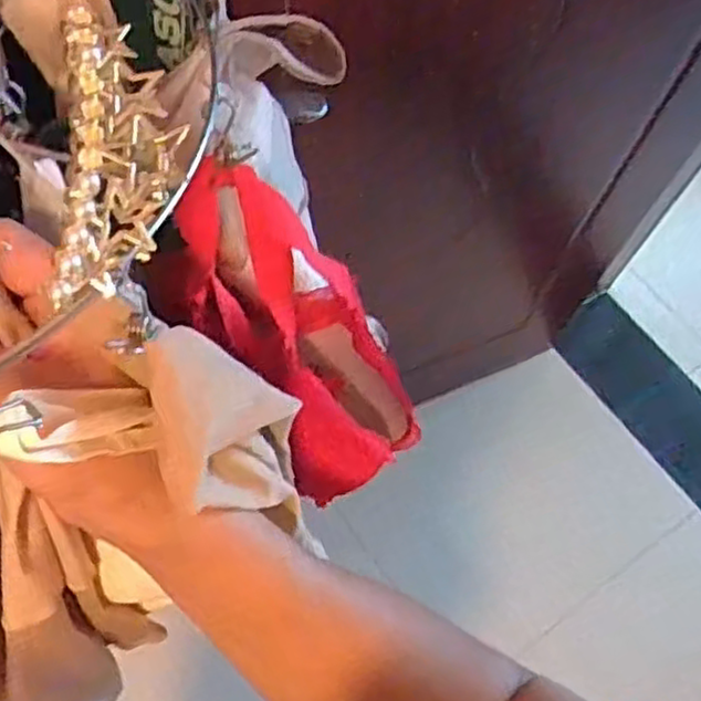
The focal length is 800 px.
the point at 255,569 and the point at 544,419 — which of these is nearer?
the point at 255,569

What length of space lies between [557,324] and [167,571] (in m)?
1.20

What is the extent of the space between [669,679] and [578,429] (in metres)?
0.52

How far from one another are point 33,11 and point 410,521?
1446mm

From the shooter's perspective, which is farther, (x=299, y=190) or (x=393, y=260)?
(x=393, y=260)

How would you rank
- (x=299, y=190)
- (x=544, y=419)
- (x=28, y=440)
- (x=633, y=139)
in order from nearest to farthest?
(x=28, y=440), (x=299, y=190), (x=633, y=139), (x=544, y=419)

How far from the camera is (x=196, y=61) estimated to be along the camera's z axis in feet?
1.11

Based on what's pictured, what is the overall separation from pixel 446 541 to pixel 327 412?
1.35m

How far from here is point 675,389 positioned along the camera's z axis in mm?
1504

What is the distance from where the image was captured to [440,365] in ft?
5.32

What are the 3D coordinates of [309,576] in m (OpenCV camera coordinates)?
(-0.018, 0.098, 0.350)

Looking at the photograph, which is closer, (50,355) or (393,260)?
(50,355)

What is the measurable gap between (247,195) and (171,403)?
0.336 feet

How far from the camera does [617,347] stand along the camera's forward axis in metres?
1.59

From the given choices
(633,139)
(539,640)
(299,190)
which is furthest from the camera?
(539,640)

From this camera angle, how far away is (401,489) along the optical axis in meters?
1.72

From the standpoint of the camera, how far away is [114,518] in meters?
0.30

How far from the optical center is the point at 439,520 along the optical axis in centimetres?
171.7

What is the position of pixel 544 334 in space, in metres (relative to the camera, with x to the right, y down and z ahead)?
(0.346, -0.030, 1.468)

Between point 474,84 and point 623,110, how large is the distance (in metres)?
0.29

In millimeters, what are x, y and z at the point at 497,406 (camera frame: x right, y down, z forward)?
(286, 108, 1606)

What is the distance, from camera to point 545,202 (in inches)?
49.00

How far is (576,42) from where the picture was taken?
3.327 feet
